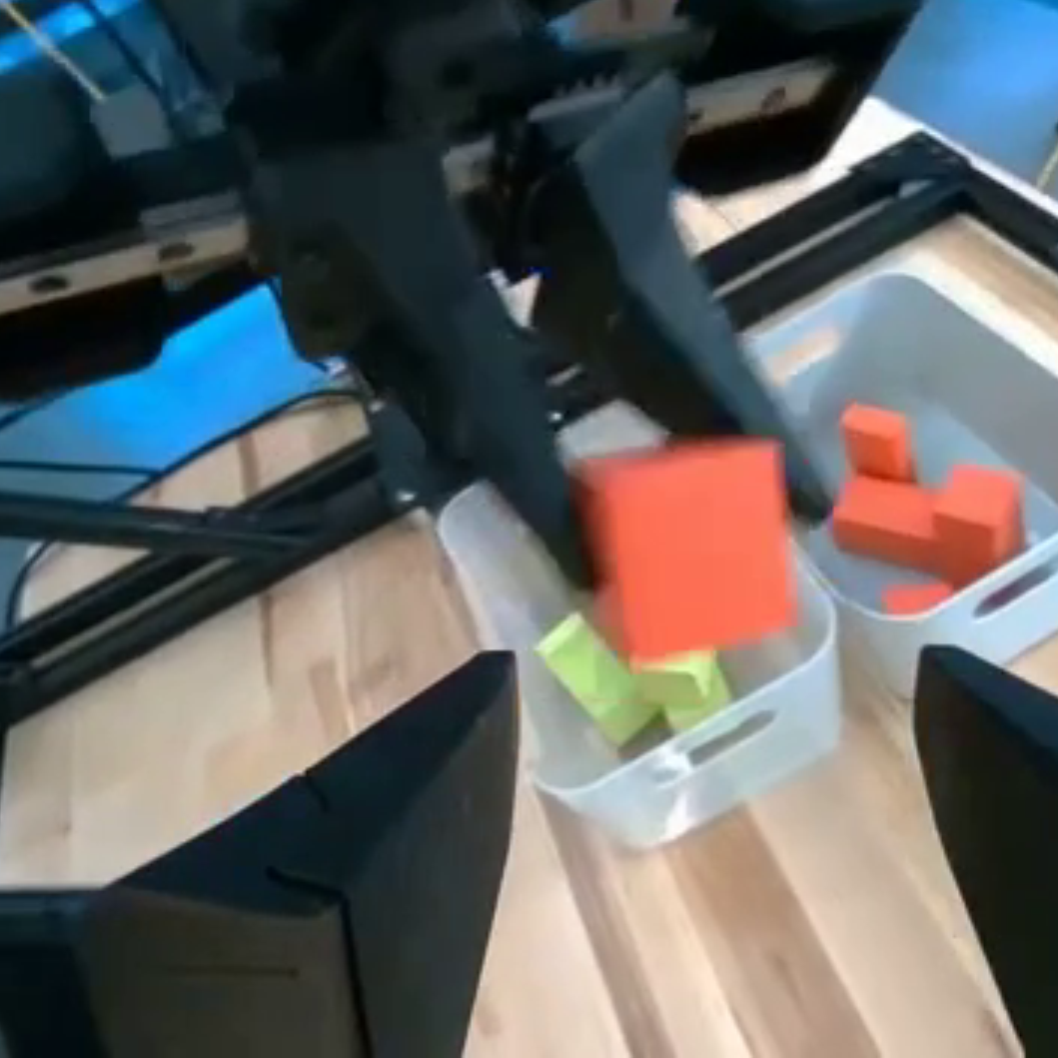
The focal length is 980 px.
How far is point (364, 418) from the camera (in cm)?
73.0
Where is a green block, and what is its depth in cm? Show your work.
Location: (579, 669)
Endpoints: (555, 627), (638, 730)
Size in pixels = sqrt((638 - 555)**2 + (730 - 627)**2) = 132 px
Actual size ~ 6.6 cm
Depth = focal length * actual size / size in pixels = 980 * 6.6 / 132 = 49.0 cm
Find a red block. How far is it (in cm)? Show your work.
Location: (687, 531)
Endpoints: (677, 448), (707, 650)
Size in pixels = sqrt((707 - 677)**2 + (650 - 448)**2) = 204 px
Actual size ~ 3.3 cm
Depth = focal length * actual size / size in pixels = 980 * 3.3 / 204 = 15.9 cm
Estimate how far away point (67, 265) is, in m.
0.161
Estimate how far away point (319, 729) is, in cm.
55.2
